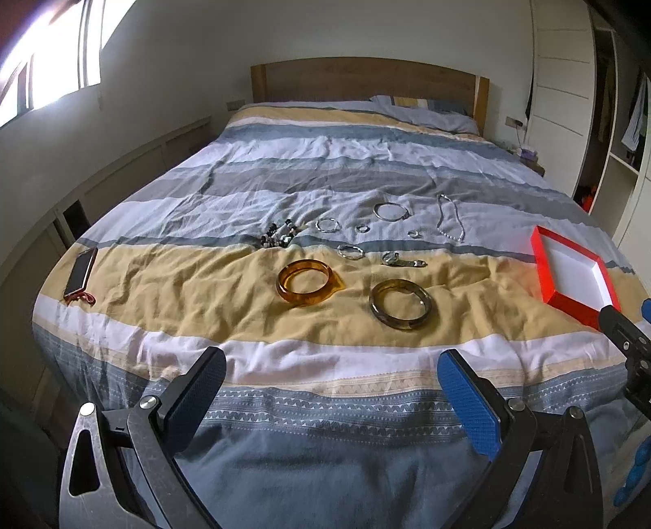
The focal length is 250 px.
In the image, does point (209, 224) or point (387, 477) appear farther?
point (209, 224)

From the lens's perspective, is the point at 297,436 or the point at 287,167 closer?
the point at 297,436

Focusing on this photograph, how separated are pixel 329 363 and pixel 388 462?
111 mm

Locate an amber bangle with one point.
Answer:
(306,280)

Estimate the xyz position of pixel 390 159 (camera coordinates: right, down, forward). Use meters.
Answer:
(0.188, -0.370, 0.715)

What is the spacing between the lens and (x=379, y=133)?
3.357 ft

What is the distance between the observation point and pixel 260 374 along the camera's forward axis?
231mm

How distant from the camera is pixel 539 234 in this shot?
0.35m

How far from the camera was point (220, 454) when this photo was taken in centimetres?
15.8

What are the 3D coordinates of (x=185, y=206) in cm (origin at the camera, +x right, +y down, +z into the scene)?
(-33.5, -16.4, 49.3)

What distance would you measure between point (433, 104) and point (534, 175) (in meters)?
1.02

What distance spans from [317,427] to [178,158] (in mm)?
1982

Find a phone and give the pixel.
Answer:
(79, 272)

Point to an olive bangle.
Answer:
(400, 304)

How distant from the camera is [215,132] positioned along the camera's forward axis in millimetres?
1790

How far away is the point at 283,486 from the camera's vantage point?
0.444ft

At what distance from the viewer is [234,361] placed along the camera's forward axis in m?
0.24

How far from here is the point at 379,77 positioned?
1.38m

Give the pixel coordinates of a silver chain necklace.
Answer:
[450,219]

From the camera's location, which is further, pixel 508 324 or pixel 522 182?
pixel 522 182

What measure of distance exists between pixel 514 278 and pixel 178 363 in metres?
0.49
